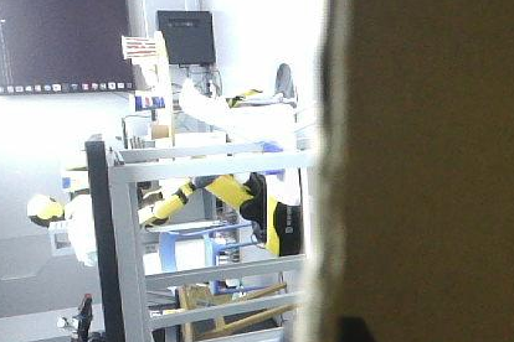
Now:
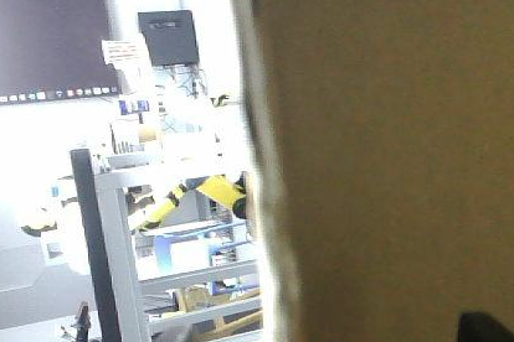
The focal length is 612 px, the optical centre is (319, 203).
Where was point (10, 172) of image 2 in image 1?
[21, 162]
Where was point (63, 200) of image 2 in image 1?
[72, 192]
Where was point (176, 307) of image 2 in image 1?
[178, 305]
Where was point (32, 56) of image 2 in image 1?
[51, 48]
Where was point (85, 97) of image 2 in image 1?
[99, 91]
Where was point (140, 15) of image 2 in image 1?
[160, 13]
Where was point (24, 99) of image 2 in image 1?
[39, 90]
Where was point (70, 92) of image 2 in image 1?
[85, 85]
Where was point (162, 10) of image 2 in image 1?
[181, 10]
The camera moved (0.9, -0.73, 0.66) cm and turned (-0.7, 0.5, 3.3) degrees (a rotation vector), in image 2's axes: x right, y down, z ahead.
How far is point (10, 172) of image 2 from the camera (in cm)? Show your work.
In image 1: (21, 162)
Lens distortion: small
Without the rotation = (21, 162) rotated by (0.7, -0.5, -3.3) degrees = (12, 172)
Shift in x = 12 - 10 = 2 px, too small to triangulate
Depth by eye ≈ 460.6 cm
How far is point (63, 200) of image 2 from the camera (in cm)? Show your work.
In image 1: (72, 192)
Lens distortion: small
Without the rotation = (72, 192) rotated by (0.7, -0.5, -3.3) degrees = (65, 199)
Shift in x = 65 - 63 = 2 px, too small to triangulate
Depth by eye ≈ 240.5 cm
